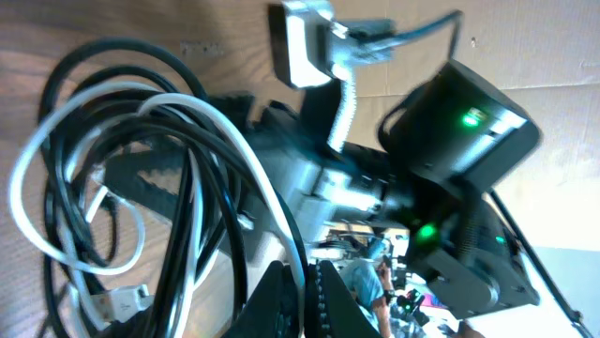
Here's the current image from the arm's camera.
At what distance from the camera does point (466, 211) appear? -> 18.9 cm.
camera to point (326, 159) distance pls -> 15.8 cm.
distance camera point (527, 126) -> 16.4 cm.
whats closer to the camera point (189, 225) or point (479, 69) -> Point (189, 225).
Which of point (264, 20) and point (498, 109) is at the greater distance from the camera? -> Point (264, 20).
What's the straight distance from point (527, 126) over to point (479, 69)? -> 65.3 cm.
